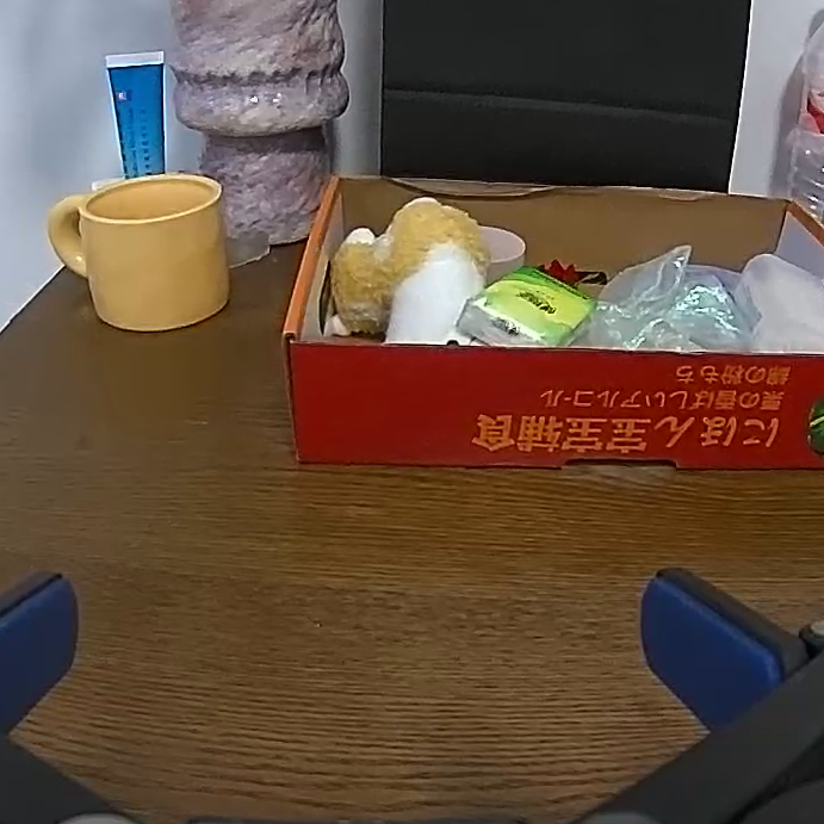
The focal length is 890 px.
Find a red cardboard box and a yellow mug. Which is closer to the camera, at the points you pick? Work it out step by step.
Red cardboard box: at (609, 413), depth ≈ 41.1 cm
Yellow mug: at (150, 252), depth ≈ 53.7 cm
Comparison: 41.1 < 53.7
Closer to the camera: red cardboard box
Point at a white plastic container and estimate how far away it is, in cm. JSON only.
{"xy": [800, 305], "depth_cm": 46.8}
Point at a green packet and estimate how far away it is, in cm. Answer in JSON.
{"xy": [526, 308], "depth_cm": 44.1}
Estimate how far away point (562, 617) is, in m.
0.347
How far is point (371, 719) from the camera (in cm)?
30.4
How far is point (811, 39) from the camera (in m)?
0.624
